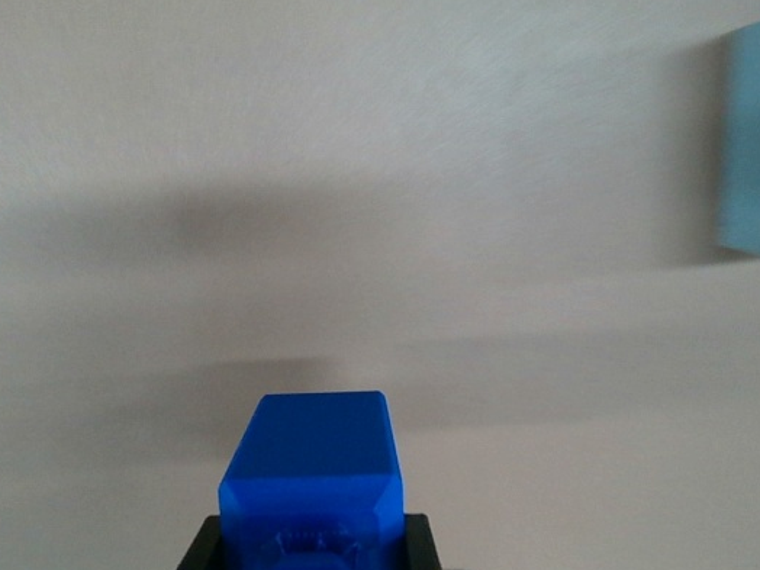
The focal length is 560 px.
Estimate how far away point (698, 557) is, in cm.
31.6
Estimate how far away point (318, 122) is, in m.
0.244
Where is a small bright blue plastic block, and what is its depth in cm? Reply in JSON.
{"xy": [312, 498], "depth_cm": 14.3}
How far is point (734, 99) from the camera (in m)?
0.233
